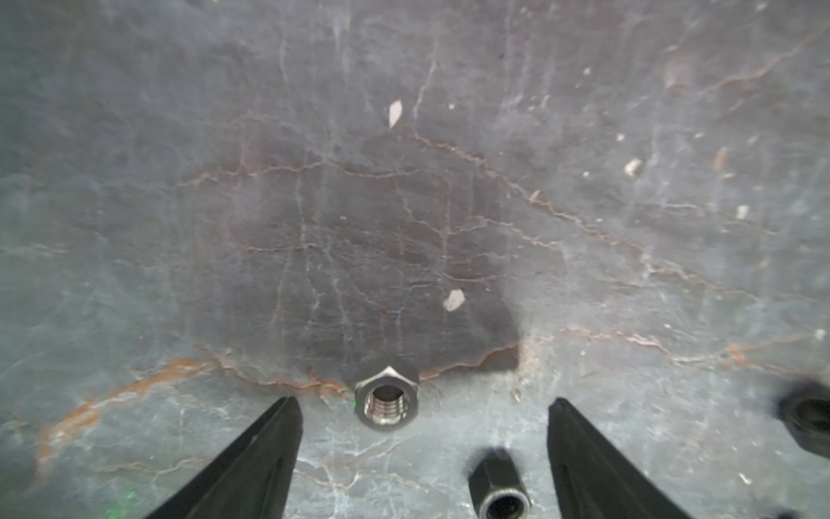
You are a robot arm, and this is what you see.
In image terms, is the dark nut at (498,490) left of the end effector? No.
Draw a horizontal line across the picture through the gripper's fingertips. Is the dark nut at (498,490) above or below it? Below.
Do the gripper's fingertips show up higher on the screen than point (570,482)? Yes.
